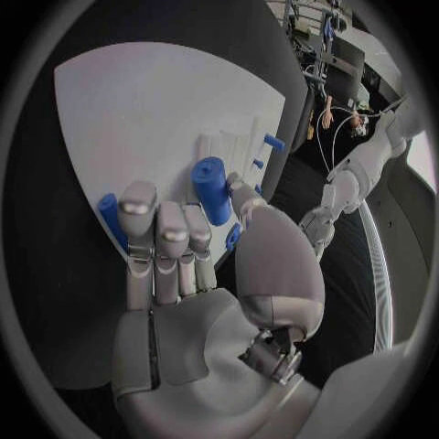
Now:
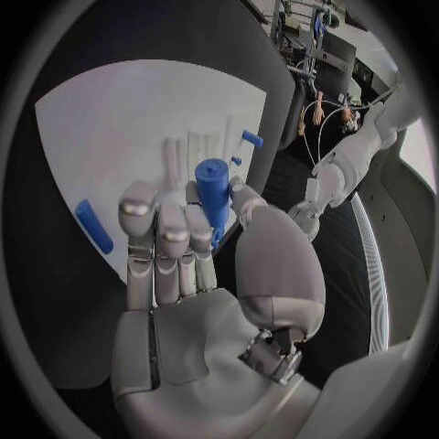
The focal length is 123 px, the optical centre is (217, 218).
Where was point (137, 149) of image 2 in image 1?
[171, 143]
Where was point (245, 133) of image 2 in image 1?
[267, 136]
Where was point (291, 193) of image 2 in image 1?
[298, 197]
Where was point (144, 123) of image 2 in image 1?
[180, 115]
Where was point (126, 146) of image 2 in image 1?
[160, 138]
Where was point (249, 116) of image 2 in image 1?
[270, 119]
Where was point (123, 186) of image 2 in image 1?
[153, 183]
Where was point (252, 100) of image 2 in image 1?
[274, 103]
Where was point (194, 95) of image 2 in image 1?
[228, 93]
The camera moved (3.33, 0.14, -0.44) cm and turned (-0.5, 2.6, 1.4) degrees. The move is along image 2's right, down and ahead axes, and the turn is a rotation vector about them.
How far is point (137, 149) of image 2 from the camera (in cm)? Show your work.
Match in image 1: (171, 143)
Lens distortion: too large to triangulate
Depth: about 10.3 cm
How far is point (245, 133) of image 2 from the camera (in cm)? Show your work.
Match in image 1: (267, 136)
Lens distortion: too large to triangulate
Depth: about 23.0 cm
